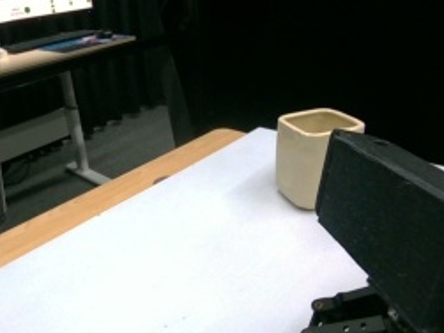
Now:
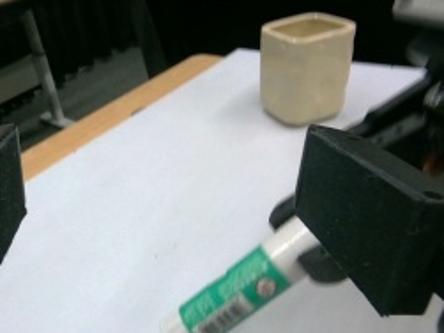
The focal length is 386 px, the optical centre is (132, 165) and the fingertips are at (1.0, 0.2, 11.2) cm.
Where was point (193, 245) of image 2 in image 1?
[202, 320]
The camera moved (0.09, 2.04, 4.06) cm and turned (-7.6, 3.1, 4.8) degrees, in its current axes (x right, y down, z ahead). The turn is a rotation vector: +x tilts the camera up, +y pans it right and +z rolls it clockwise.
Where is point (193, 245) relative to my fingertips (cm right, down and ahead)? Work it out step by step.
Same point in image 1: (202, 320)
Lens distortion: small, but the point shifts too little to triangulate reliably
Depth by eye ~ 34.3 cm
Right of the camera = (x - centre x) * depth / focal length = (193 - 132) * 34.3 / 386 = 5.4 cm
Down from the camera = (y - centre y) * depth / focal length = (245 - 165) * 34.3 / 386 = 7.1 cm
From the fingertips = (right, down, depth) - fingertips = (5.4, 7.1, 34.3) - (1.0, 0.2, 11.2) = (4.4, 6.9, 23.1) cm
Is that point where the fingertips would close? no
